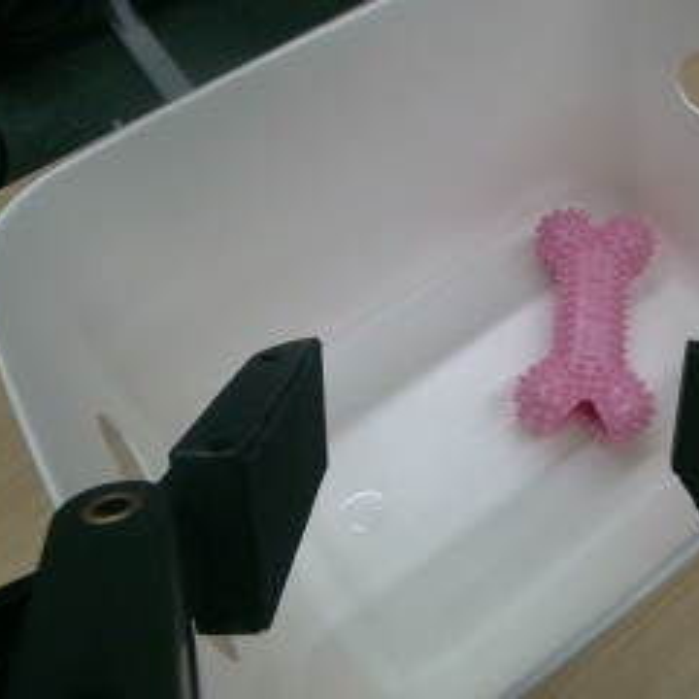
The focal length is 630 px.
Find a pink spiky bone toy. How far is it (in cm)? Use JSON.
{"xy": [586, 330], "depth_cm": 27.4}
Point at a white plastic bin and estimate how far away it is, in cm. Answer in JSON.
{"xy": [71, 219], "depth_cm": 18.4}
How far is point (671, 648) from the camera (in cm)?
24.5
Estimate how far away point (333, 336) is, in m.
0.308
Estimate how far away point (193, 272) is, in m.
0.232
